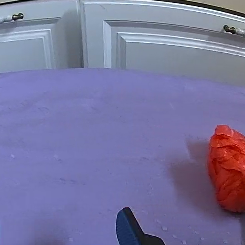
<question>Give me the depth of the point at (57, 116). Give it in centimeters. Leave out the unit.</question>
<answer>25.7</answer>
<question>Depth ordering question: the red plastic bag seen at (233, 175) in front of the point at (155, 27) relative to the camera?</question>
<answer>yes</answer>
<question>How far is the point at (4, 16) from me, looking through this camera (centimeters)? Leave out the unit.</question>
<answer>47.6</answer>
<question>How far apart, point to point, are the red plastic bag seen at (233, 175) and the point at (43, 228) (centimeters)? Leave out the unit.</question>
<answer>14.3</answer>
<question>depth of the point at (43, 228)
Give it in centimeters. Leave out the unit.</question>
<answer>14.4</answer>
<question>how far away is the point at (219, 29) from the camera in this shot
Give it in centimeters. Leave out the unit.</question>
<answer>51.1</answer>
